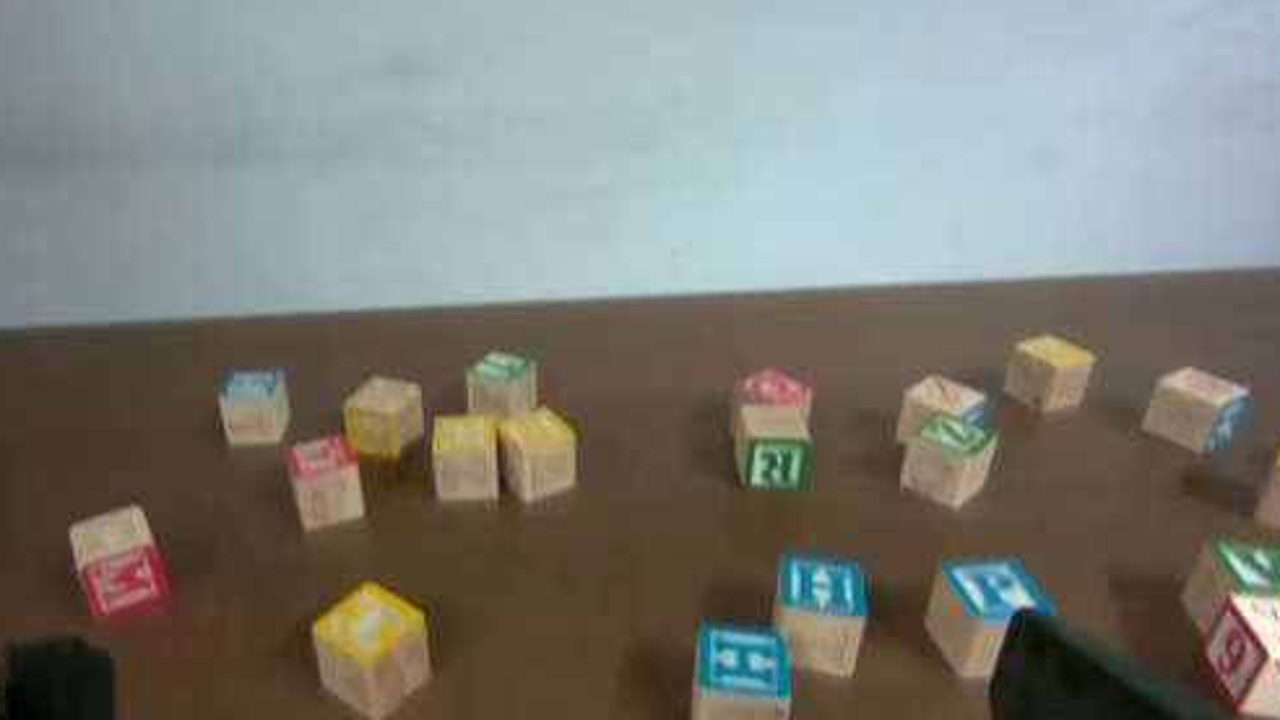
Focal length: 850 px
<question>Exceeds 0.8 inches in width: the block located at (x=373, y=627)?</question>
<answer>Yes</answer>
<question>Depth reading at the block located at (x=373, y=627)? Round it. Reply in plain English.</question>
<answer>Depth: 12 inches.</answer>
